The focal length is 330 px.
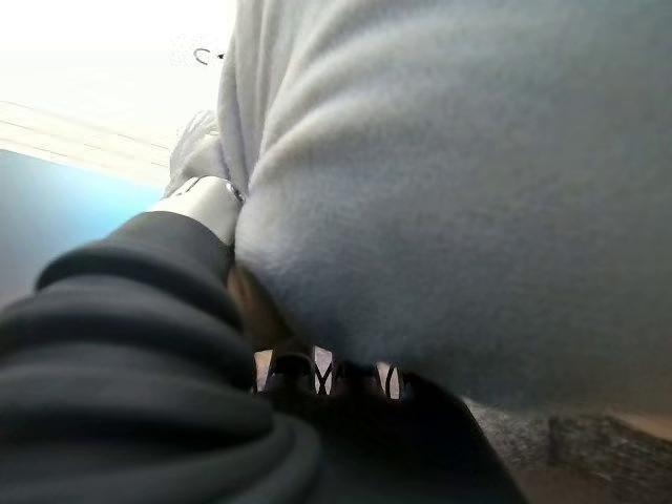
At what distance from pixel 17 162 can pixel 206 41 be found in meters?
1.17

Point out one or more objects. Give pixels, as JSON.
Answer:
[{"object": "cushion", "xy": [453, 189]}]

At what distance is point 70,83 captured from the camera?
4.372 ft

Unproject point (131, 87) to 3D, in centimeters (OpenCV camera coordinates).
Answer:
(-74.8, -60.9, 139.9)

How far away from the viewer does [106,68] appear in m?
1.38

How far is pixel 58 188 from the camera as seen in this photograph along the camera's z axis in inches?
26.13

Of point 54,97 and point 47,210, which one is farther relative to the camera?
point 54,97

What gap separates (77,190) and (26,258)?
0.15m

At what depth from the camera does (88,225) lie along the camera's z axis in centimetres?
67.4

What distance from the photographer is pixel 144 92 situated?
1.41 metres

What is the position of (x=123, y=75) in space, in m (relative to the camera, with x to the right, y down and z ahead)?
(-0.781, -0.661, 1.398)

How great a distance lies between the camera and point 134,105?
139.1 cm

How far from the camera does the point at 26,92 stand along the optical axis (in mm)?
1284

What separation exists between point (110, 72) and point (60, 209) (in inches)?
39.68

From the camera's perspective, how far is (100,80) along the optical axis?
4.486 ft

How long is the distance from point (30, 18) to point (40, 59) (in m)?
0.17
